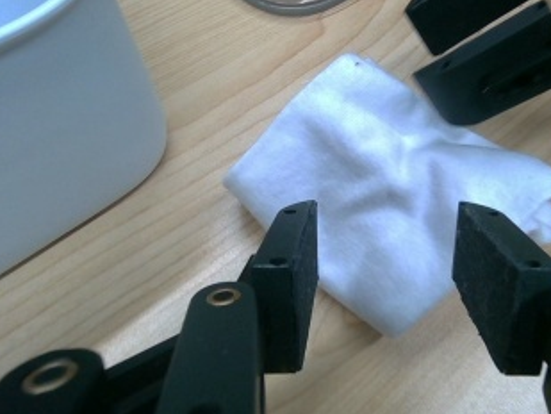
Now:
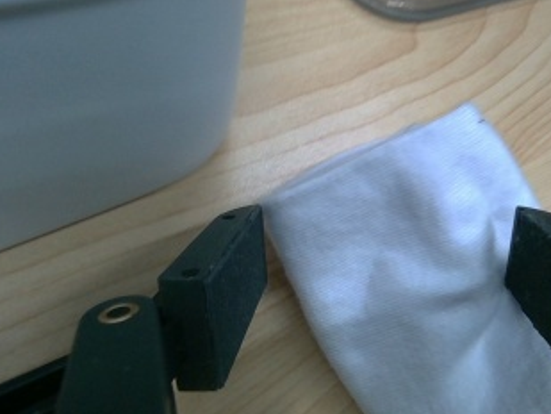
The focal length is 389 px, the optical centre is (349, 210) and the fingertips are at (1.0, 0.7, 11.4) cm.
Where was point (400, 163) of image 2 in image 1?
[303, 112]
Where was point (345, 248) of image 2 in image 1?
[293, 189]
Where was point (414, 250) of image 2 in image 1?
[340, 172]
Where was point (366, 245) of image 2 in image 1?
[307, 182]
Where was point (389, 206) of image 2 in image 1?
[311, 146]
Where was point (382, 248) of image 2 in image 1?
[320, 180]
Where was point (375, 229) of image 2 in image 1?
[309, 167]
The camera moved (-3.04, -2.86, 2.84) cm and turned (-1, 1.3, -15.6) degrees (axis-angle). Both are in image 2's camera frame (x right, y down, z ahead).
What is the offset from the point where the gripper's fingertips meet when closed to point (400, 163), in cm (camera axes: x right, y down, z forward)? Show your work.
Same point in image 1: (303, 112)
Lens distortion: small
Corrected for the turn = (303, 112) rotated by (1, -1.3, 15.6) degrees = (323, 95)
Parallax in x = 323 - 400 = -77 px
Pixels from centre = 323 - 349 = -26 px
Depth = (focal length * move right - pixels from centre * move ahead) / parallax = (389 * (-3.04) - (-26) * 2.84) / (-77) = (-1182.56 - (-73.84)) / (-77) = -1108.72 / (-77) = 14.4 cm
Right of the camera = (x - centre x) * depth / focal length = (400 - 349) * 14.4 / 389 = 1.9 cm
Down from the camera = (y - centre y) * depth / focal length = (163 - 210) * 14.4 / 389 = -1.7 cm
Offset = (right, down, depth) - fingertips = (1.9, -1.7, 14.4) - (1.0, 0.7, 11.4) = (0.9, -2.4, 3.0) cm
Between the fingers? no
